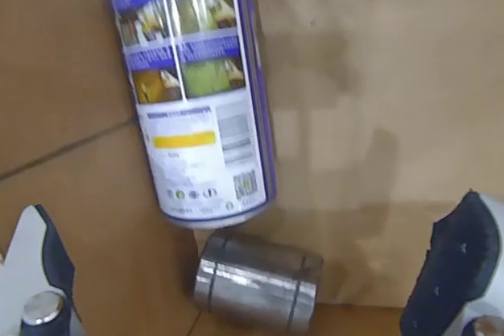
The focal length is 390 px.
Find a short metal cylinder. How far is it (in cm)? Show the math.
Pixel: (258, 292)
Edge pixels: (198, 264), (316, 297)
Size in the image = sqrt((316 - 198)**2 + (297 - 264)**2) = 123 px
Actual size ~ 7.0 cm
Distance = focal length * actual size / size in the image = 390 * 7.0 / 123 = 22.2 cm
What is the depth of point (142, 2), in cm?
15.2
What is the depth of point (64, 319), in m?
0.082
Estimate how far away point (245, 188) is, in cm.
18.3
